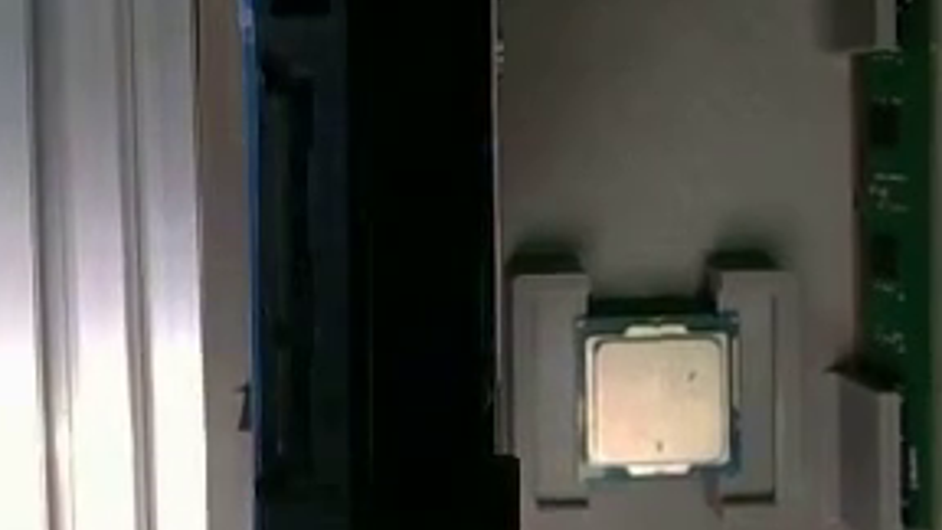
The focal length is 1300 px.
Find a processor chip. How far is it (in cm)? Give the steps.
Position in the image: (662, 404)
Endpoints: (583, 397), (734, 397)
Size in pixels = 734 - 583 = 151 px
True size: about 3.4 cm
Depth = focal length * true size / size in pixels = 1300 * 3.4 / 151 = 29.3 cm
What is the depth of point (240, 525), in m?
0.305
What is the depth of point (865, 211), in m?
0.300
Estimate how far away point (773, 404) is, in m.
0.296
